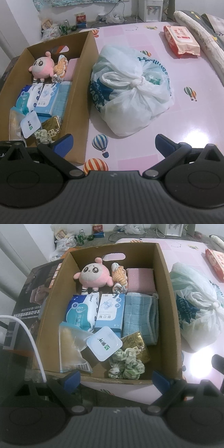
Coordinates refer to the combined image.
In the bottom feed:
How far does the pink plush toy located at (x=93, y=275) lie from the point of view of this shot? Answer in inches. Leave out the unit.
13.9

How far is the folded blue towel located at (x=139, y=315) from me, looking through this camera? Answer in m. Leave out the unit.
0.319

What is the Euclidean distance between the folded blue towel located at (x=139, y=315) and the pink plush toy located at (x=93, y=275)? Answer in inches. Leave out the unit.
7.3

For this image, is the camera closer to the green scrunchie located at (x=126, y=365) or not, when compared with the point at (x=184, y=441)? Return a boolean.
False

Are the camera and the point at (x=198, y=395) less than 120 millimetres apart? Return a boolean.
True

